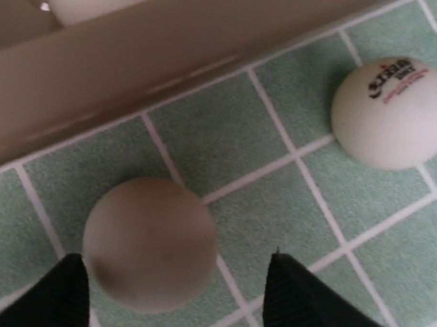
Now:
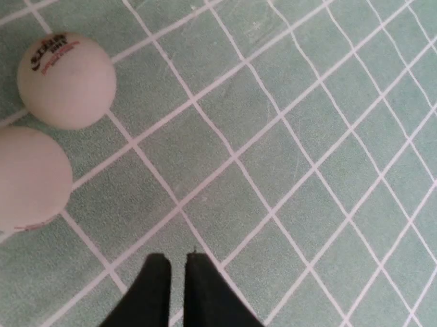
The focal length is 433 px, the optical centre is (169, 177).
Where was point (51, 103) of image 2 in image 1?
[381, 138]
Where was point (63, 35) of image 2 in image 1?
[406, 61]
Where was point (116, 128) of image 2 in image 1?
[418, 173]
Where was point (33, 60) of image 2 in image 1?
[372, 86]
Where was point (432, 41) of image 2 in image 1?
out of view
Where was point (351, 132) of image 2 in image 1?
out of view
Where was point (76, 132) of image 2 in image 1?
[374, 172]
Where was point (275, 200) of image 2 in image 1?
out of view
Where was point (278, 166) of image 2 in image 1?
out of view
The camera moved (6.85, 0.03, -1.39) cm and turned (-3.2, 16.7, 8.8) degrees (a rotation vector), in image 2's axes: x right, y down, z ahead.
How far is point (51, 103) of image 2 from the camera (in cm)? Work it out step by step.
Match in image 1: (381, 138)
Lens distortion: small
Corrected for the turn = (381, 138) rotated by (3.2, -16.7, -8.8) degrees = (233, 98)
Disparity in x = 233 − 51 = 182 px
Pixels from centre = 233 − 169 = 64 px
Depth = (focal length × move right − pixels from centre × move ahead) / disparity = (433 × 6.85 − 64 × (-1.39)) / 182 = (2966.05 − (-88.96)) / 182 = 3055.01 / 182 = 16.8 cm
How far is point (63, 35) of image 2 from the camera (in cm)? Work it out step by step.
Match in image 1: (406, 61)
Lens distortion: small
Corrected for the turn = (406, 61) rotated by (3.2, -16.7, -8.8) degrees = (244, 24)
Disparity in x = 244 − 63 = 181 px
Pixels from centre = 244 − 169 = 75 px
Depth = (focal length × move right − pixels from centre × move ahead) / disparity = (433 × 6.85 − 75 × (-1.39)) / 181 = (2966.05 − (-104.25)) / 181 = 3070.3 / 181 = 17.0 cm
